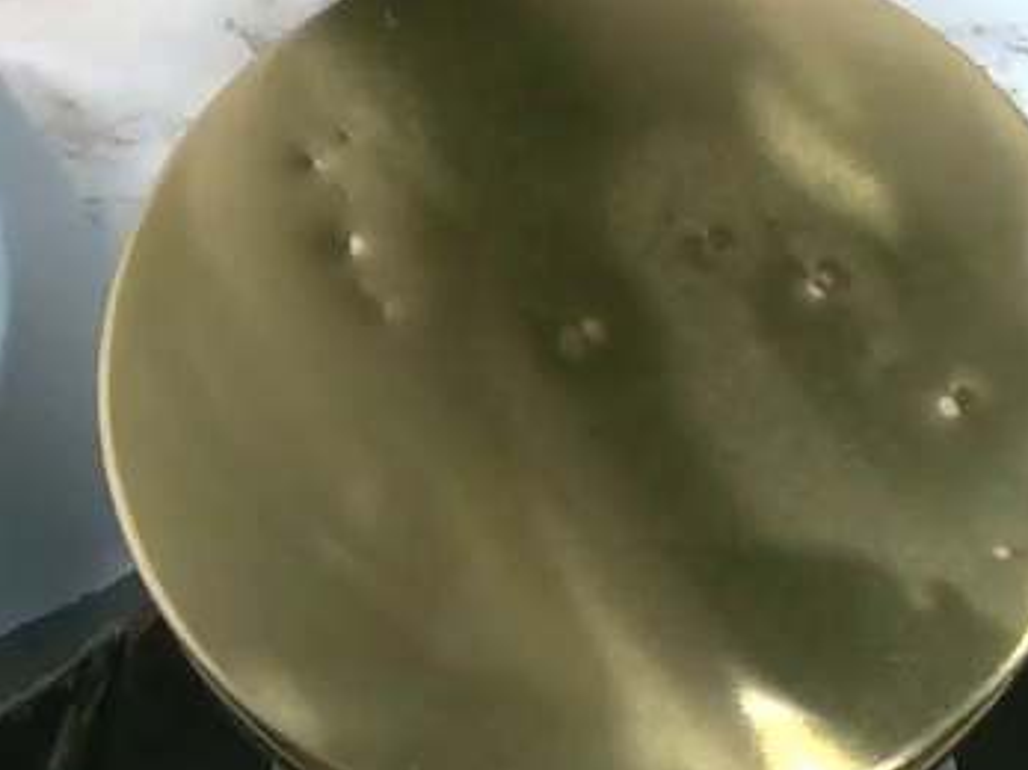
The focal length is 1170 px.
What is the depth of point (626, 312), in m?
0.092
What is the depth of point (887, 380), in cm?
8.9
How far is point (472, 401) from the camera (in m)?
0.089
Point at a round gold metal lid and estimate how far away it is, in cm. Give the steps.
Location: (608, 374)
Endpoints: (266, 740), (955, 51)
Span in the image = sqrt((955 - 266)**2 + (740 - 51)**2) = 974 px
Actual span ~ 7.9 cm
Distance = focal length * actual span / span in the image = 1170 * 7.9 / 974 = 9.5 cm
